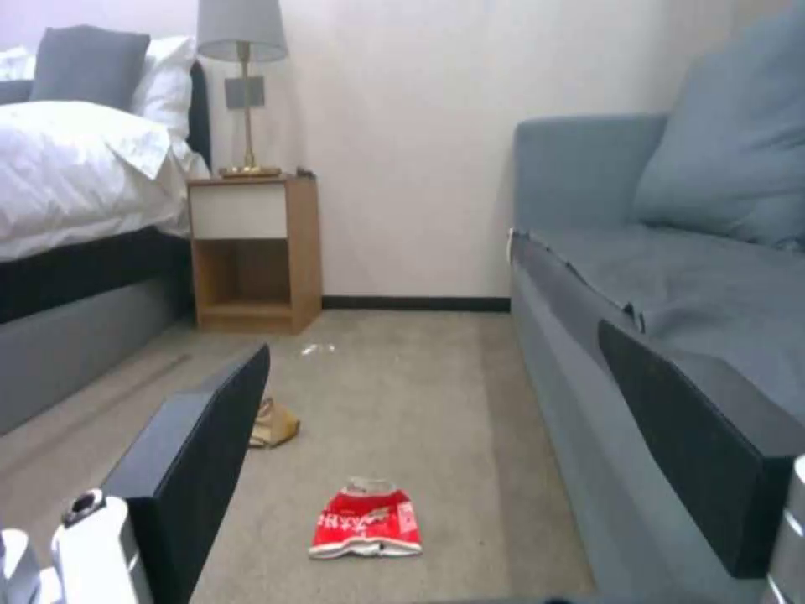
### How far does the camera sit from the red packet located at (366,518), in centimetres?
65.3 cm

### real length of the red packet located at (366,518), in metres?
0.155 m

